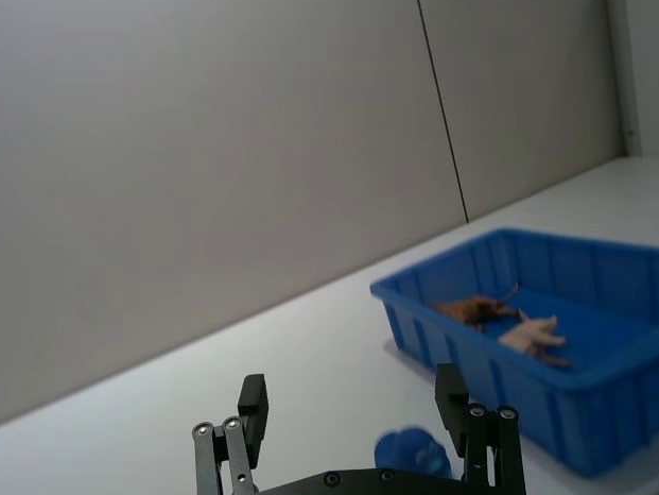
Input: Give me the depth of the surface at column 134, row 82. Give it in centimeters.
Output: Relative to the camera, the surface at column 134, row 82 sits at a depth of 53.7 cm.
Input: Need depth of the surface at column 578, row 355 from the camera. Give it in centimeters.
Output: The picture puts the surface at column 578, row 355 at a depth of 33.3 cm.
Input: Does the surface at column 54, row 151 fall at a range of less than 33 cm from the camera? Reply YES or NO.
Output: NO
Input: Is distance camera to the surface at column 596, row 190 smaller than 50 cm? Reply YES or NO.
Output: NO
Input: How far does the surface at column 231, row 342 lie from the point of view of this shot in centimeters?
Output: Seen from the camera, the surface at column 231, row 342 lies at a depth of 55.6 cm.
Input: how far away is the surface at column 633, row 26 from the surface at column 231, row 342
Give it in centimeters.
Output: The Euclidean distance from the surface at column 231, row 342 to the surface at column 633, row 26 measures 92.0 cm.
